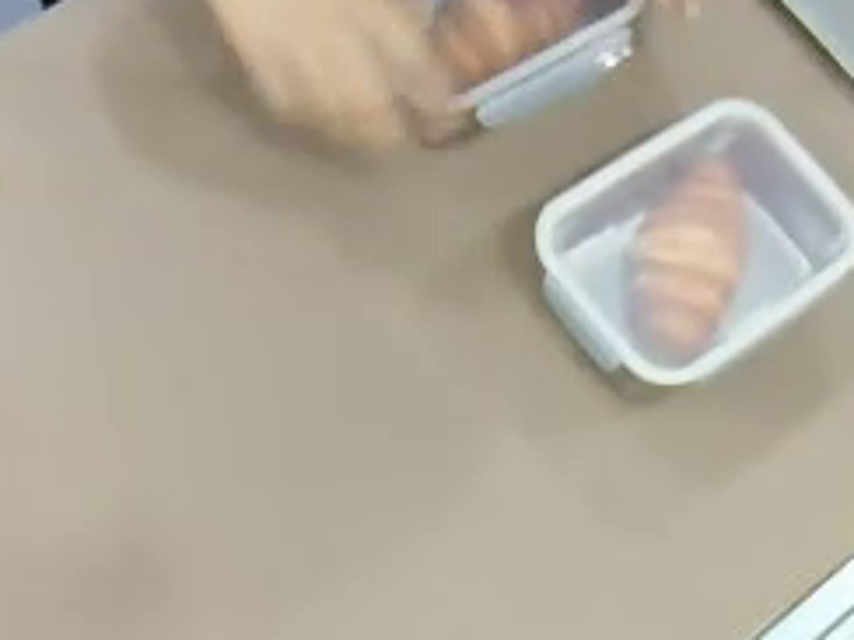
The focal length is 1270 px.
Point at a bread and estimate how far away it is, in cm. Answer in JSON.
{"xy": [691, 243], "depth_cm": 73.7}
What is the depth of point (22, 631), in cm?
68.4
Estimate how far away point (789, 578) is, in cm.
72.8
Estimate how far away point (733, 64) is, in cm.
83.2
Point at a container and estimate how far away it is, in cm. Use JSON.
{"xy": [806, 239], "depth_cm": 77.5}
